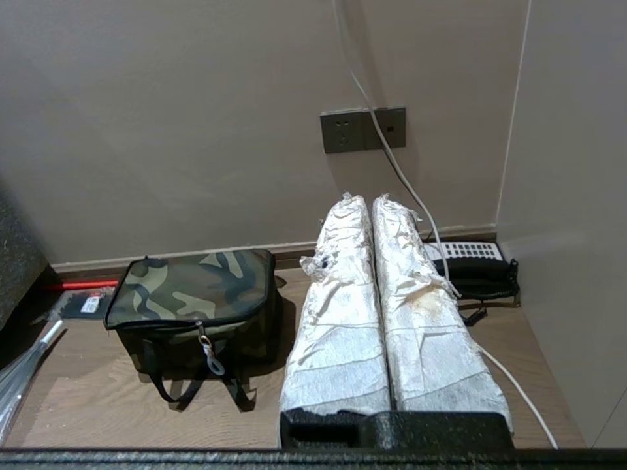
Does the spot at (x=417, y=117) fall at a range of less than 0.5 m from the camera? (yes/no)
No
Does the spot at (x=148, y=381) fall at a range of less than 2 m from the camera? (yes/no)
Yes
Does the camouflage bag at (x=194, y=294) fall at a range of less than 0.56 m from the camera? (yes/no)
No
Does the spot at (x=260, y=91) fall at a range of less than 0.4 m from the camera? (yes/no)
No
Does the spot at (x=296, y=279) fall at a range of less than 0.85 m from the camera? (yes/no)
No
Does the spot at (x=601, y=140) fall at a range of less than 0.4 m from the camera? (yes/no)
No
